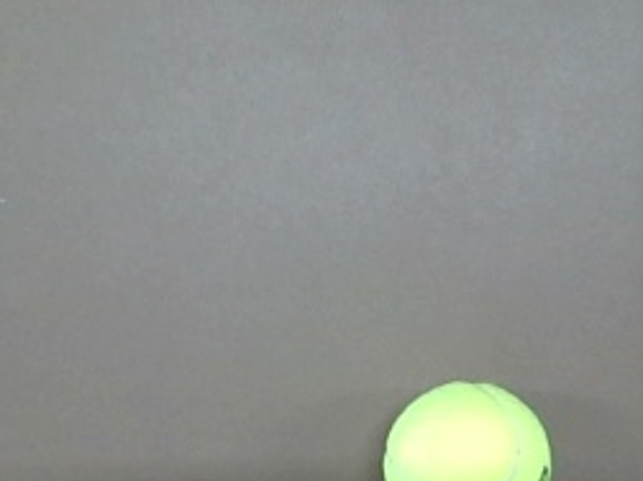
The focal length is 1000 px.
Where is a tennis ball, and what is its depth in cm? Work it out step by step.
Pixel: (467, 449)
Opposite edges: (385, 464), (549, 464)
Size in the image = 549 - 385 = 164 px
Real size: about 6.4 cm
Depth = focal length * real size / size in the image = 1000 * 6.4 / 164 = 39.0 cm
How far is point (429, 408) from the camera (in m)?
0.395
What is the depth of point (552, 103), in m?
0.419
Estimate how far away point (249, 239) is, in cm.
42.3
